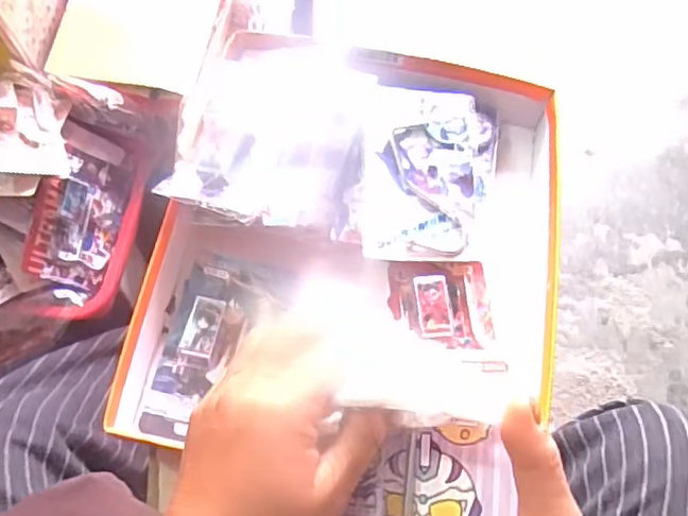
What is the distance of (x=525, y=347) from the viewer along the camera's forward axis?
0.416 metres

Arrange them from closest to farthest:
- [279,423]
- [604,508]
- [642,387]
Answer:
[279,423]
[604,508]
[642,387]

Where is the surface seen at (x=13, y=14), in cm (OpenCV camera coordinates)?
(-28.8, -21.2, 55.3)

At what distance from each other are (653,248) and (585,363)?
21.4cm

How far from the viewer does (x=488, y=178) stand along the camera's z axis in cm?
46.8

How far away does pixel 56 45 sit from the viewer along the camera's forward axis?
60.5 centimetres

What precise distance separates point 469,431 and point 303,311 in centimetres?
17.8

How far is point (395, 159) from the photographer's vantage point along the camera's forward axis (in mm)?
453

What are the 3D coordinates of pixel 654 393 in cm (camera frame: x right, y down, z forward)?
(42.3, 18.4, 86.6)

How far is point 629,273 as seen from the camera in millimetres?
925

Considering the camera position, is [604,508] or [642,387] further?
[642,387]

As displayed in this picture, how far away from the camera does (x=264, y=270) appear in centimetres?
44.5

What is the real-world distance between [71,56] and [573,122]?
29.76 inches

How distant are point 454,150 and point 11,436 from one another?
377 millimetres

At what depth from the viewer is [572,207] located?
3.176 ft

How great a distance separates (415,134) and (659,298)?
0.614 meters

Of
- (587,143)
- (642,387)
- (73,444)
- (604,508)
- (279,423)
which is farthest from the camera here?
(587,143)

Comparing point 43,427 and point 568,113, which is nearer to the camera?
point 43,427

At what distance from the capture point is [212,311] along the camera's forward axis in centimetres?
40.8

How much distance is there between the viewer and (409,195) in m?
0.446

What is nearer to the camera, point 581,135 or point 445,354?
point 445,354

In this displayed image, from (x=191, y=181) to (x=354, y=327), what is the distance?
147 mm

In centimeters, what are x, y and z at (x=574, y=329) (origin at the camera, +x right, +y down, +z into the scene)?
(32.2, 10.0, 88.7)
